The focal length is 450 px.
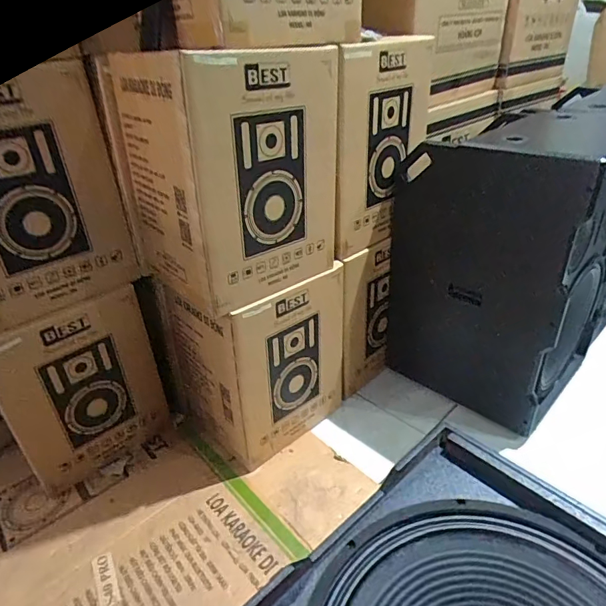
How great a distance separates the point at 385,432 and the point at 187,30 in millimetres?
1221

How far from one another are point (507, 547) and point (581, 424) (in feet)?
4.55

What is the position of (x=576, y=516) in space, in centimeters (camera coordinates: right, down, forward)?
(36.2, 28.2, 59.4)

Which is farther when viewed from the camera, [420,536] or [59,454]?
[59,454]

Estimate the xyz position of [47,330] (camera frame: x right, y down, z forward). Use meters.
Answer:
(-0.611, 0.066, 1.073)

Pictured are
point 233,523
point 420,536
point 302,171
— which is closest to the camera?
point 420,536

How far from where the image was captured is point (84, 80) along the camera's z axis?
3.003ft

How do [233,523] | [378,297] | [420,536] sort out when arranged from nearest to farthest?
[420,536] → [233,523] → [378,297]

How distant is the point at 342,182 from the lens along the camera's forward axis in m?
1.19

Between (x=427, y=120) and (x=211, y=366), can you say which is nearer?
(x=211, y=366)

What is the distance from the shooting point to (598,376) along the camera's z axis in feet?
5.71

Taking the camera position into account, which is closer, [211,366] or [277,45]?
[277,45]

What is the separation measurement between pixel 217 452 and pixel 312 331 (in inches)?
19.09

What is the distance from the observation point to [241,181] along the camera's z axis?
3.016 feet

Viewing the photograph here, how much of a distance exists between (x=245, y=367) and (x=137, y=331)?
14.72 inches

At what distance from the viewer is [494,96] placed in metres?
1.76

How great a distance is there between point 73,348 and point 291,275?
57.8 cm

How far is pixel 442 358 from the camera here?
5.332 ft

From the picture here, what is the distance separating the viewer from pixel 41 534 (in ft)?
3.82

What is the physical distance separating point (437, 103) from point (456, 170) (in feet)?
0.99

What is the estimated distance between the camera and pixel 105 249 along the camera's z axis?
3.834 feet

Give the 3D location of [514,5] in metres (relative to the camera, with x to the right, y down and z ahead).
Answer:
(0.785, -1.103, 1.659)

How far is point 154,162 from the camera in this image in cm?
95.2
